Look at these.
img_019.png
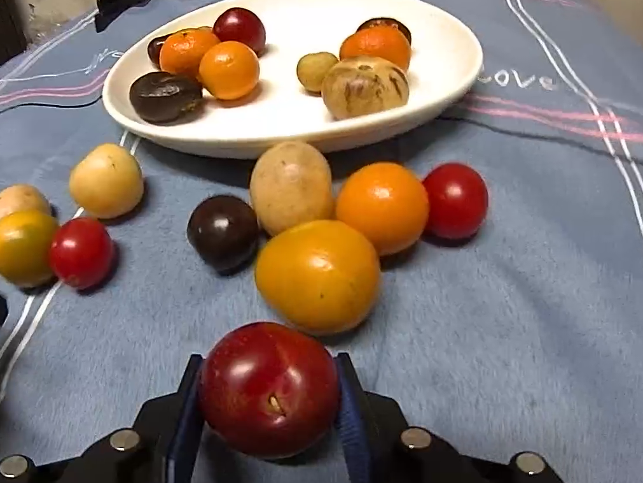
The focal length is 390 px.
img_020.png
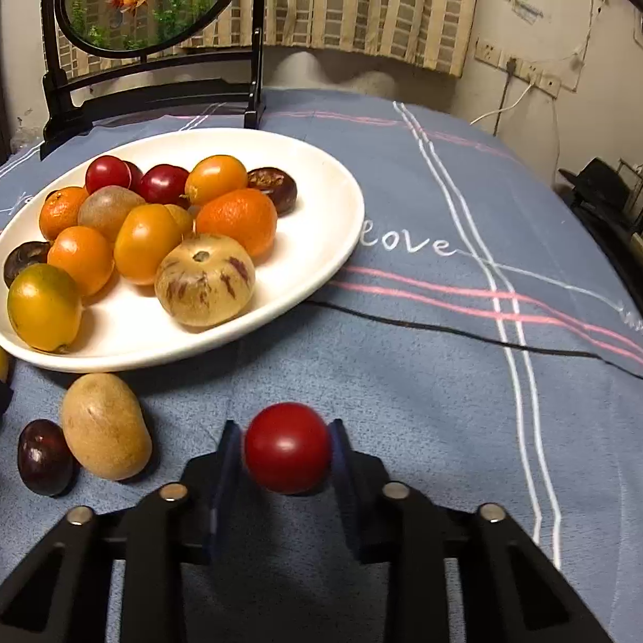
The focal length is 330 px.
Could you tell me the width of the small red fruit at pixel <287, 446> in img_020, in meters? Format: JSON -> {"answer_m": 0.030}
